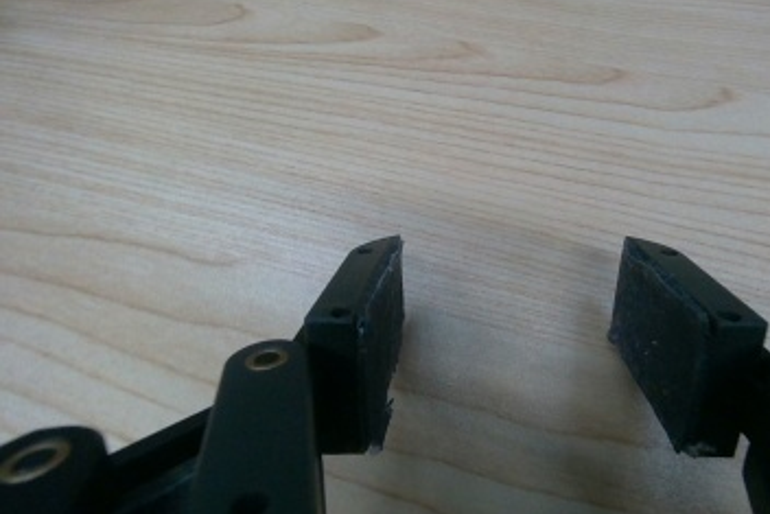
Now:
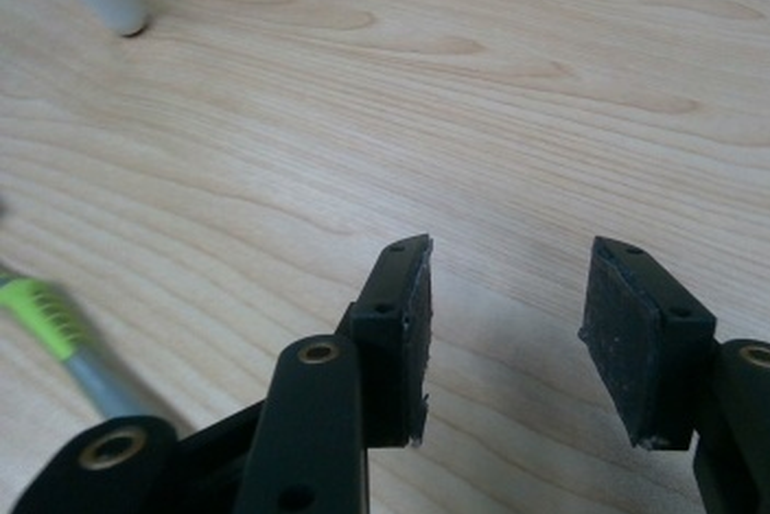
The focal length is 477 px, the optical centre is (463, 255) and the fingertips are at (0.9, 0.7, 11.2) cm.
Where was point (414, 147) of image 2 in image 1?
[307, 150]
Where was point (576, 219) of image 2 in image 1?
[511, 211]
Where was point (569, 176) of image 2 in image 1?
[496, 162]
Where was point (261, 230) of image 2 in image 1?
[110, 274]
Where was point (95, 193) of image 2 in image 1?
out of view
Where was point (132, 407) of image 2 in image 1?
out of view
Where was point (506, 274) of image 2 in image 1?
[434, 285]
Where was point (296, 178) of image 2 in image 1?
[156, 202]
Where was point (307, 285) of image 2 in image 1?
[179, 337]
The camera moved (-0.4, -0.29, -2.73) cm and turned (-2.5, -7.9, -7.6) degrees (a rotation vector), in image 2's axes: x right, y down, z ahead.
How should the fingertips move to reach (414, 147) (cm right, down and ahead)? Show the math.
In image 1: (307, 150)
Lens distortion: small
Without the rotation = (307, 150) rotated by (2.5, 7.9, 7.6) degrees = (392, 117)
Disparity in y = 117 − 147 = -30 px
Pixels from centre = 117 − 255 = -138 px
Depth = (focal length × move down − pixels from centre × move ahead) ÷ disparity = (477 × (-0.29) − (-138) × (-2.73)) ÷ (-30) = (-138.33 − 376.74) ÷ (-30) = -515.07 ÷ (-30) = 17.2 cm
Right of the camera = (x − centre x) × depth ÷ focal length = (414 − 463) × 17.2 ÷ 477 = -1.8 cm
Down from the camera = (y − centre y) × depth ÷ focal length = (147 − 255) × 17.2 ÷ 477 = -3.9 cm
Offset = (right, down, depth) − fingertips = (-1.8, -3.9, 17.2) − (0.9, 0.7, 11.2) = (-2.7, -4.6, 6.0) cm
Is that point where the fingertips would close? no
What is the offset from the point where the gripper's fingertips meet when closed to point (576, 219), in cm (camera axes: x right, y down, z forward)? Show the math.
In image 1: (511, 211)
Lens distortion: small
Without the rotation = (511, 211) rotated by (2.5, 7.9, 7.6) degrees = (586, 200)
Disparity in y = 200 − 219 = -19 px
Pixels from centre = 200 − 255 = -55 px
Depth = (focal length × move down − pixels from centre × move ahead) ÷ disparity = (477 × (-0.29) − (-55) × (-2.73)) ÷ (-19) = (-138.33 − 150.15) ÷ (-19) = -288.48 ÷ (-19) = 15.2 cm
Right of the camera = (x − centre x) × depth ÷ focal length = (576 − 463) × 15.2 ÷ 477 = 3.6 cm
Down from the camera = (y − centre y) × depth ÷ focal length = (219 − 255) × 15.2 ÷ 477 = -1.1 cm
Offset = (right, down, depth) − fingertips = (3.6, -1.1, 15.2) − (0.9, 0.7, 11.2) = (2.7, -1.8, 4.0) cm
Is that point where the fingertips would close? no
